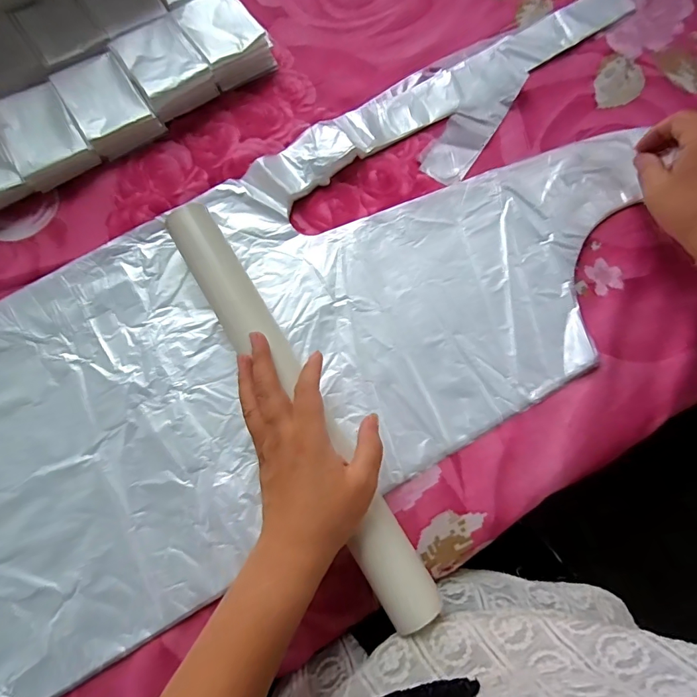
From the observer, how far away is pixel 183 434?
341mm

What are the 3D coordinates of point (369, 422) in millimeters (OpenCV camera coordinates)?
(15, 53, 303)

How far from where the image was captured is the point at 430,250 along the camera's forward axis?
0.379 metres

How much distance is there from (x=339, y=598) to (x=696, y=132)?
429mm

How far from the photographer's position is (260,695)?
0.251 metres

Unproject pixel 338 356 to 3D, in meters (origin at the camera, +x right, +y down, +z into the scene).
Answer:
(-0.008, 0.006, 0.357)

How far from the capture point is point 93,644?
0.317 meters

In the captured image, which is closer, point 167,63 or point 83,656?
point 83,656

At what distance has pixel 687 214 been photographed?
31.5 centimetres

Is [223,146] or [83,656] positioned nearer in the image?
[83,656]

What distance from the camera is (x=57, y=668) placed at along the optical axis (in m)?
0.314

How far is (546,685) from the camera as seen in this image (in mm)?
214

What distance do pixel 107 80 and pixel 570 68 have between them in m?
0.443

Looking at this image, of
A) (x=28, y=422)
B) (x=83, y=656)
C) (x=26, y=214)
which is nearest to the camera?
(x=83, y=656)

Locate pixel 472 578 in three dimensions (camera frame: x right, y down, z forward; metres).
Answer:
(0.099, 0.184, 0.340)

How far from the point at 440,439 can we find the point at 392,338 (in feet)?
0.299

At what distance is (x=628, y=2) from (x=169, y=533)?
0.652 metres

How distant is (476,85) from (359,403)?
1.063 feet

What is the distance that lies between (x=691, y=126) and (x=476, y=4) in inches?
9.97

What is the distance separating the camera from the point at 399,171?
398 millimetres

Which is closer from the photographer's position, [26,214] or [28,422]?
[28,422]

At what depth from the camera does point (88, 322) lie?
36.2cm

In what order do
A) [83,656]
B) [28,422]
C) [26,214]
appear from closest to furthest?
[83,656], [28,422], [26,214]
